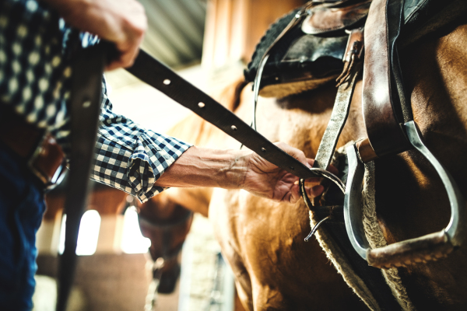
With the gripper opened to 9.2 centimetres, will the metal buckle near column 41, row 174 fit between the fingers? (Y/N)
Y
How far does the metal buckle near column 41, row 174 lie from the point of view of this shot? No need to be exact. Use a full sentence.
Along the camera's viewing axis, the metal buckle near column 41, row 174 is 52 centimetres out.
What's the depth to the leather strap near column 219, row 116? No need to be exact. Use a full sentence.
The leather strap near column 219, row 116 lies at roughly 60 centimetres from the camera.
